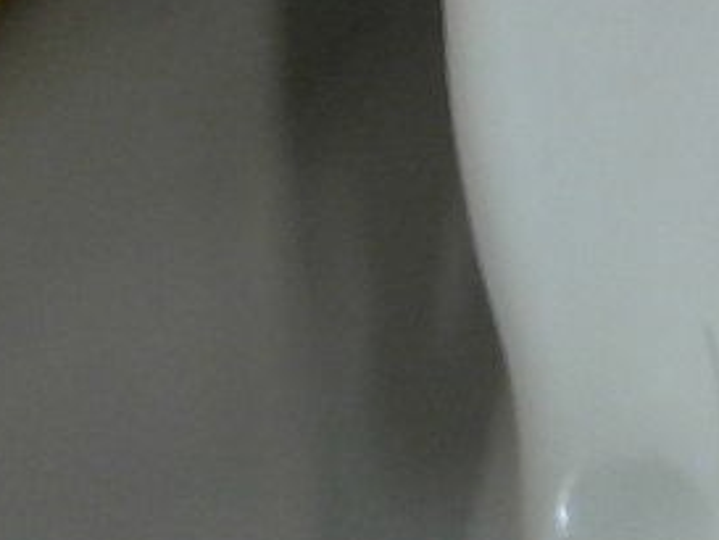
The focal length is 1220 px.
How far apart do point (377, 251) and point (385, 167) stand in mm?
14

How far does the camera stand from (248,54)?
0.589 ft

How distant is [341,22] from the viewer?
0.581 feet

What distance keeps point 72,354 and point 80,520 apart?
2.9cm

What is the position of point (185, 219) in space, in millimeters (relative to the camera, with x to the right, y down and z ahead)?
(-26, -8, 189)

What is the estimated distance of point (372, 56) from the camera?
0.179 m

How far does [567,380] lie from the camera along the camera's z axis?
0.117m

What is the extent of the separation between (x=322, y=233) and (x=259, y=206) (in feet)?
0.034

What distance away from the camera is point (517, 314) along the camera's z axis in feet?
0.386

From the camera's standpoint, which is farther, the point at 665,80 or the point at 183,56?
the point at 183,56

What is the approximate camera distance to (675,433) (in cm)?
11.7

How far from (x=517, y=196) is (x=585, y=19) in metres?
0.018

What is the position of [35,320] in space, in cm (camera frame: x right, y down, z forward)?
(-4.9, 0.7, 19.6)

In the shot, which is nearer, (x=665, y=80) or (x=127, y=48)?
(x=665, y=80)

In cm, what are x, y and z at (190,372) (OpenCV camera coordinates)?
(-2.6, 1.6, 19.8)

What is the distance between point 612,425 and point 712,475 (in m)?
0.012

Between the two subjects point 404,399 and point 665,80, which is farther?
point 404,399

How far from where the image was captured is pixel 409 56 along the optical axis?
178 mm

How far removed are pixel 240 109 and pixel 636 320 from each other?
0.282ft

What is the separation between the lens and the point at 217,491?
20.4cm

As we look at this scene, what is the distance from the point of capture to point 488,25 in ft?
0.360
